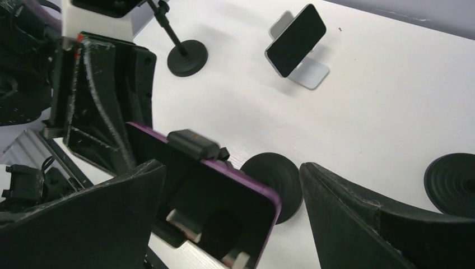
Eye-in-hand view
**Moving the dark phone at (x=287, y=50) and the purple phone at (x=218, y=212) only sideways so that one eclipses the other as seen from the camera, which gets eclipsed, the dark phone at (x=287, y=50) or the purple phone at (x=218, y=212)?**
The dark phone

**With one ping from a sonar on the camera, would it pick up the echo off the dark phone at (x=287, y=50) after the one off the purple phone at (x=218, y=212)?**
Yes

